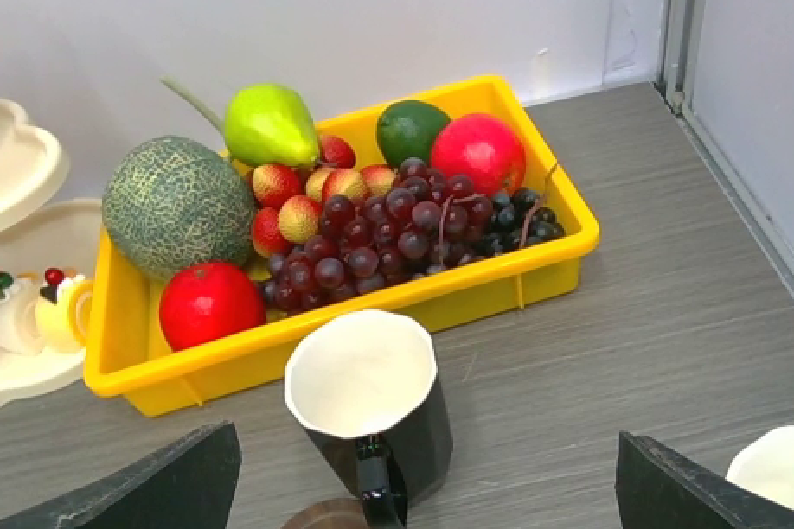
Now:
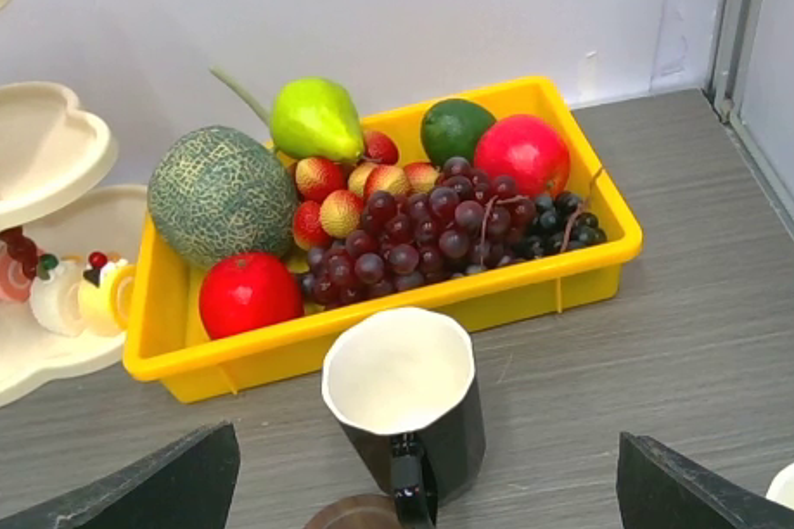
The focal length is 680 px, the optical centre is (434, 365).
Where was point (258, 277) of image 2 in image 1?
[218, 286]
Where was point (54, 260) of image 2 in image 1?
[9, 278]
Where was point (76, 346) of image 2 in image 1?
[36, 365]
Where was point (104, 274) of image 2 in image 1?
[61, 290]
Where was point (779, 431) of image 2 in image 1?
[740, 414]
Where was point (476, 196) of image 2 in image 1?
[433, 196]
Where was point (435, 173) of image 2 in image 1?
[392, 175]
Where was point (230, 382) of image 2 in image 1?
[195, 394]
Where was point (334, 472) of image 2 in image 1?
[303, 479]
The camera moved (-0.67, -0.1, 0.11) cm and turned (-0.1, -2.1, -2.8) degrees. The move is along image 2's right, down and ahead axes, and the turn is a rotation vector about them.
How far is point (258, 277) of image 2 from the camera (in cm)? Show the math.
In image 1: (218, 286)
Lens distortion: small
With the camera's turn undone = (218, 286) rotated by (0.1, 2.1, 2.8) degrees = (249, 276)
Parallax in x = 249 - 258 = -9 px, too small to triangulate
Depth by eye ≈ 48.8 cm
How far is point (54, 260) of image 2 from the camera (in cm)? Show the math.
In image 1: (9, 278)
Lens distortion: small
With the camera's turn undone = (9, 278) rotated by (0.1, 2.1, 2.8) degrees = (47, 259)
Parallax in x = 47 - 54 = -7 px, too small to triangulate
Depth by eye ≈ 56.4 cm
